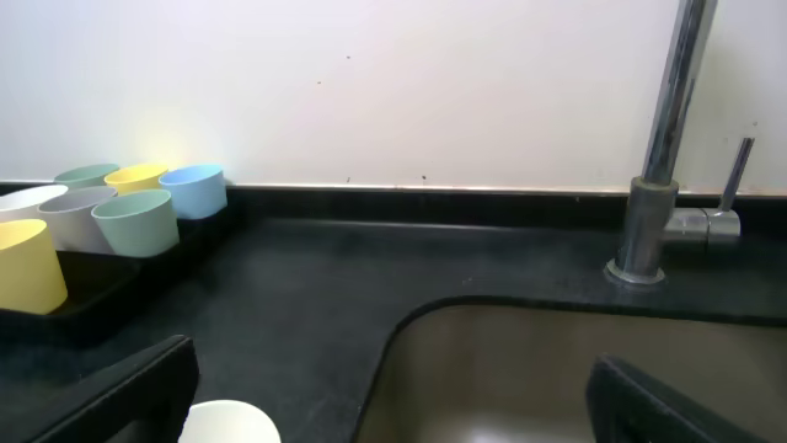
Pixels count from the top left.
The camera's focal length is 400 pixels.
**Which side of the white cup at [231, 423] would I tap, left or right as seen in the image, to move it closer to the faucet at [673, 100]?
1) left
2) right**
1)

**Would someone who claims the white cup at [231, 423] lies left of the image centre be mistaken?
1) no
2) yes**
1)

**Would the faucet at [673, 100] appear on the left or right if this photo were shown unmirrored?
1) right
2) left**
1)

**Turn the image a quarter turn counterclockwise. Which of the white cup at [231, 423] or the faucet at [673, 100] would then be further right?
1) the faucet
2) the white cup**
2)

